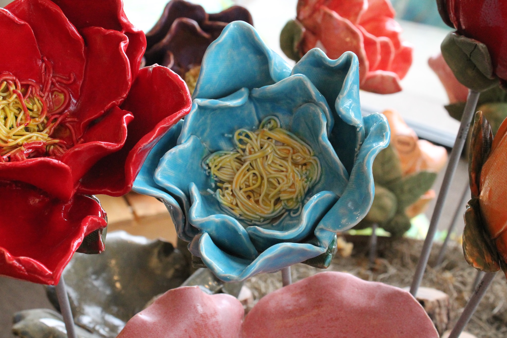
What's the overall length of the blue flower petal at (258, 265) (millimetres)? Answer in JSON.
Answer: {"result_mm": 65}
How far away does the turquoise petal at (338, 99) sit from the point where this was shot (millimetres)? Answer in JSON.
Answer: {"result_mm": 367}
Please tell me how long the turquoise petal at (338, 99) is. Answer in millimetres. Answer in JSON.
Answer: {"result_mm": 73}
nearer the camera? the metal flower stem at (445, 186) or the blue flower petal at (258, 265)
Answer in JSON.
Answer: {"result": "blue flower petal"}
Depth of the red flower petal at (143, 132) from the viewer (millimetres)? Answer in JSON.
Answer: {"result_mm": 364}
